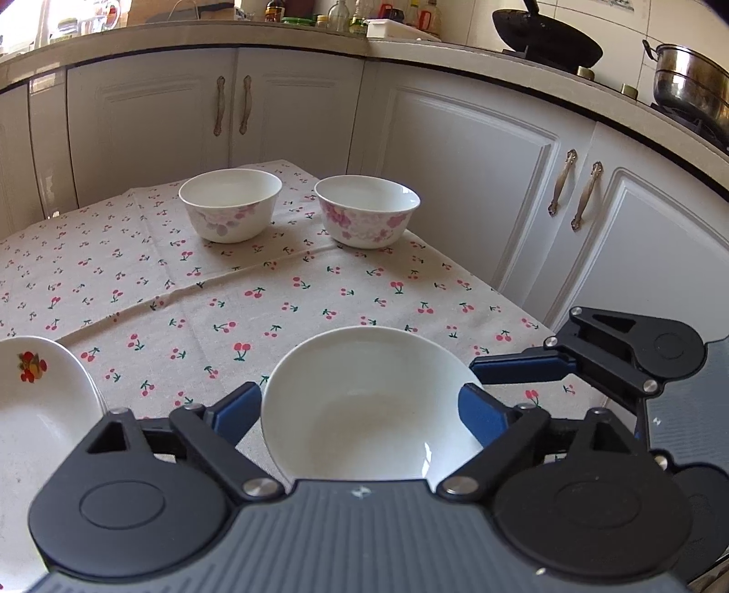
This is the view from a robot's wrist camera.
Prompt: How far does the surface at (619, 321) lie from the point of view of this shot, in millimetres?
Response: 142

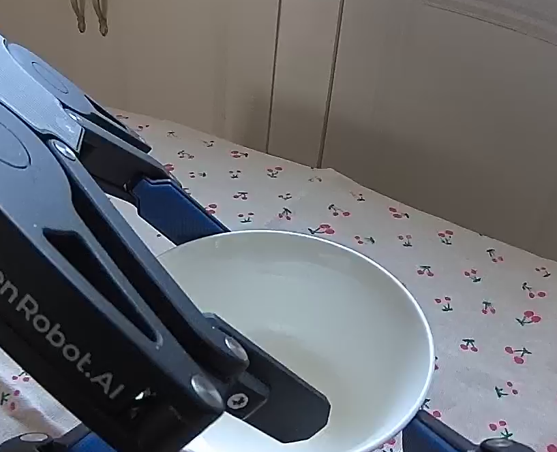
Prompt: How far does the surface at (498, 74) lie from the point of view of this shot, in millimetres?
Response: 523

